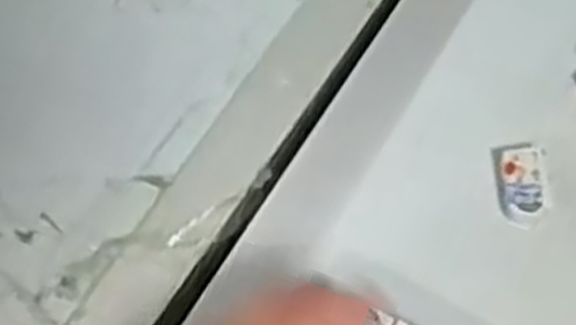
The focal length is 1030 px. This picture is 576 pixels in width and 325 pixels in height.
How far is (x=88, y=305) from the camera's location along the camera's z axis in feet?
1.174

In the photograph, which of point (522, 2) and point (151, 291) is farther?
point (522, 2)

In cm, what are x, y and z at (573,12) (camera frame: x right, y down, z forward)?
(11.3, -5.9, 40.1)

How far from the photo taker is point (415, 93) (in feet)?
1.271

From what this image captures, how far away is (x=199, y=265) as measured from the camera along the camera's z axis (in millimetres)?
362

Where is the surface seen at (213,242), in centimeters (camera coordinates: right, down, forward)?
(-2.6, 2.8, 36.5)

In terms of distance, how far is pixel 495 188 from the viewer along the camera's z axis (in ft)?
1.223

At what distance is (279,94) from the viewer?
388 millimetres

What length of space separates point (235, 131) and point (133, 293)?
0.230ft

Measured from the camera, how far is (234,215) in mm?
369

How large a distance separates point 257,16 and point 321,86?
3.8 cm

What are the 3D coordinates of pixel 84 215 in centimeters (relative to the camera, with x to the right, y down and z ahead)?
(-7.2, 1.9, 36.9)

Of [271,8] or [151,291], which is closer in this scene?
[151,291]

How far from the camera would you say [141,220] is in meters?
0.368

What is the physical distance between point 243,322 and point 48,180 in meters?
0.117

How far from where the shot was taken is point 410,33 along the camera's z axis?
39.7 centimetres

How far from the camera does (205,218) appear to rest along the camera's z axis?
36.8 cm

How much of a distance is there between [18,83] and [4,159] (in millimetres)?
31

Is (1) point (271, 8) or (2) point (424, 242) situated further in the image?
(1) point (271, 8)

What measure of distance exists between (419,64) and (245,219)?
91mm

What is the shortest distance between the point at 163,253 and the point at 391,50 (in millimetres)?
117
